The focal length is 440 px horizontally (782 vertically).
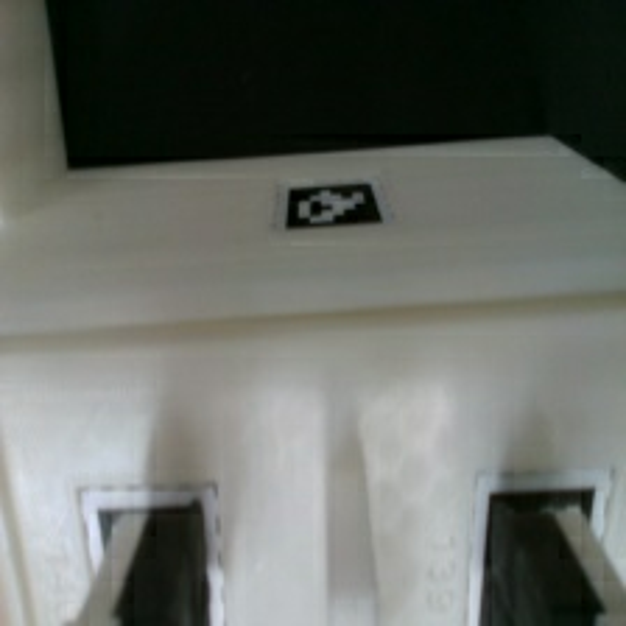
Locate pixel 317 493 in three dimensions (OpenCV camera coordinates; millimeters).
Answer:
(0, 20, 84)

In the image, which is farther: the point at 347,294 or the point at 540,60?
the point at 540,60

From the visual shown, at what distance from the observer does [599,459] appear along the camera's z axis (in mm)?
84

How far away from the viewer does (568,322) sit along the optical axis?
0.08m

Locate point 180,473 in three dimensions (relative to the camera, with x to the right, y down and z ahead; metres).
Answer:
(-0.024, 0.016, 0.077)

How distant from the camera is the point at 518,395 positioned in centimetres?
8.1

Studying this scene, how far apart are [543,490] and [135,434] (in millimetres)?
75

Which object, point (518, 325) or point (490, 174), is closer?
point (518, 325)

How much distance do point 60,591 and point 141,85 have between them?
75 mm

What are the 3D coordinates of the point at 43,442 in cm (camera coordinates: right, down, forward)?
(-4.7, 1.3, 7.5)

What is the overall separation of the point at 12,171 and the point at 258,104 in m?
0.06

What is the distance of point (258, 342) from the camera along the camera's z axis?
0.08 metres

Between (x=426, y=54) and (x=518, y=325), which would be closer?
(x=518, y=325)

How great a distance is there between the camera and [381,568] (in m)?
0.09

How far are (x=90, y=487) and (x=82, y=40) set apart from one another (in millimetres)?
75

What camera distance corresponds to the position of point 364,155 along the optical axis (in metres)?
0.12

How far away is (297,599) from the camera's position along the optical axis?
8.6cm

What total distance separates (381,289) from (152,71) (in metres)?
0.08

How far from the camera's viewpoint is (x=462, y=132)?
126 millimetres

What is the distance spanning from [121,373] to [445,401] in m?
0.06

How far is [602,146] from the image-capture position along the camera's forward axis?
12.7cm
